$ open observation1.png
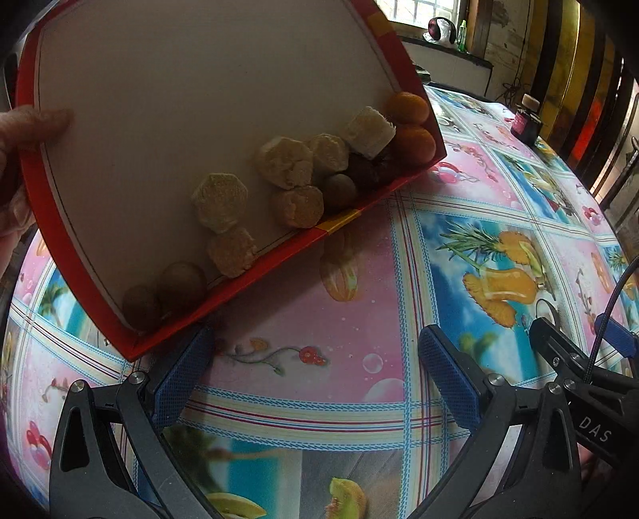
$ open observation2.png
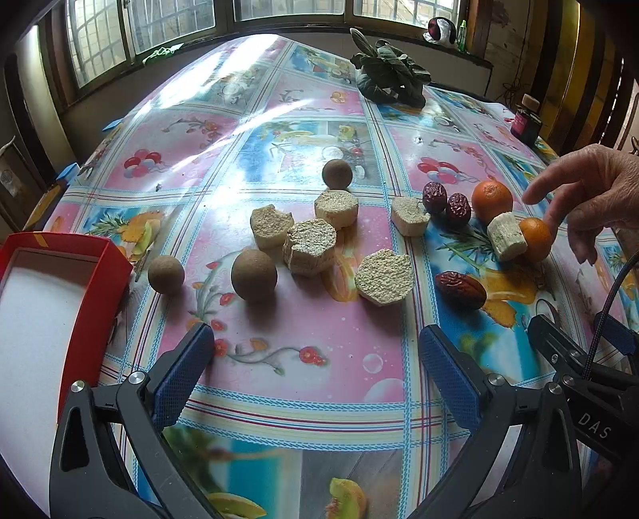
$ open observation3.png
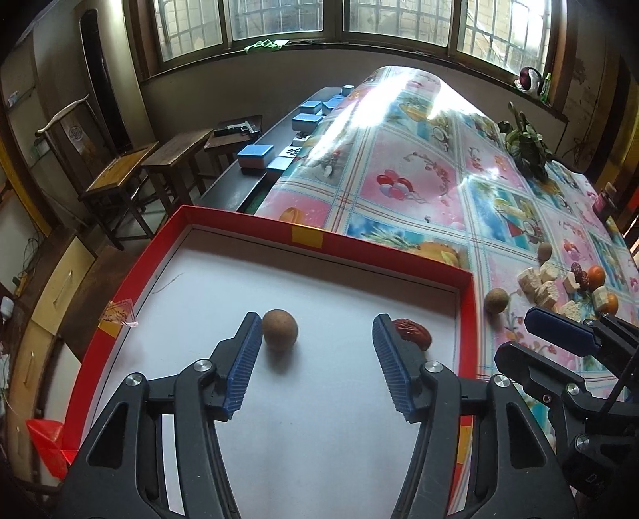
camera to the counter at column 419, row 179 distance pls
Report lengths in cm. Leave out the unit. 27.2
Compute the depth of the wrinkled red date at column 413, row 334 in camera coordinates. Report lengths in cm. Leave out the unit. 15.1
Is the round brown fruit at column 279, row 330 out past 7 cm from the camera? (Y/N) Y
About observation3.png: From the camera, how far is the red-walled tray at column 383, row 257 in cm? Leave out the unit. 18.5
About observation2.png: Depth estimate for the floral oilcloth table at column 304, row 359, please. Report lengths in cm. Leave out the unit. 10.8
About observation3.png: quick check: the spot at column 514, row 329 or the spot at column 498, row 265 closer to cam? spot at column 514, row 329
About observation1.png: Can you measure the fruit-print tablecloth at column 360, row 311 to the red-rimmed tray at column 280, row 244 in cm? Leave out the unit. 5.4
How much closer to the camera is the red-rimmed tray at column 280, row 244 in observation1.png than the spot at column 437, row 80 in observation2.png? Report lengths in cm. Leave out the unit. 76.1
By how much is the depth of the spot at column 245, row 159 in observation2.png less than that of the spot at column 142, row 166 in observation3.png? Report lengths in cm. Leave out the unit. 74.3
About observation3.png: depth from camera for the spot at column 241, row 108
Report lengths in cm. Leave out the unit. 120.8
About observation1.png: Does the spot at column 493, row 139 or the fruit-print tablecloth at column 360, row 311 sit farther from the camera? spot at column 493, row 139
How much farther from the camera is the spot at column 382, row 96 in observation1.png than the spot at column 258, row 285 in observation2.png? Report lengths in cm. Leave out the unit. 3.6
